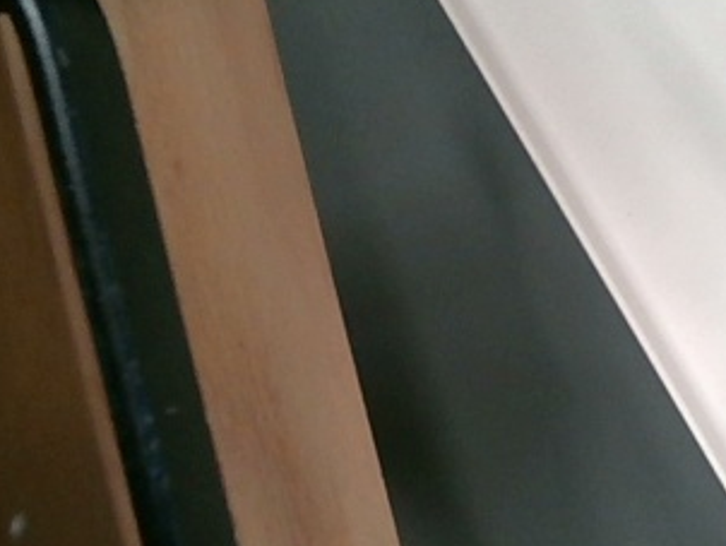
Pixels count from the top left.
(1) Tell me how far into the scene the spot at pixel 655,155 sits, measured from the camera. In cm, please.
Solution: approx. 34.2 centimetres
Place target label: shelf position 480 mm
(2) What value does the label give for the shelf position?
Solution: 480 mm
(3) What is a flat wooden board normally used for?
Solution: It is normally used for building things such as furniture or shelves.
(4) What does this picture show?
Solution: A blurry close-up of slanting strips and surfaces, including wood-coloured pieces, a dark blue-black edge, a dark grey area and a pale panel.
(5) Which would the camera see as farther away: the spot at pixel 551,20 or the spot at pixel 159,241?
Solution: the spot at pixel 551,20
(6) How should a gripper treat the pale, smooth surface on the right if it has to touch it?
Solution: Touch it gently and avoid scraping it, so the surface doesn't get scratched.
(7) Estimate how far from the lens the point at pixel 118,398 is. In cm, please.
Solution: approx. 12.0 centimetres
(8) At what distance from the camera does the spot at pixel 691,273 appear, in cm?
Solution: approx. 34.0 centimetres
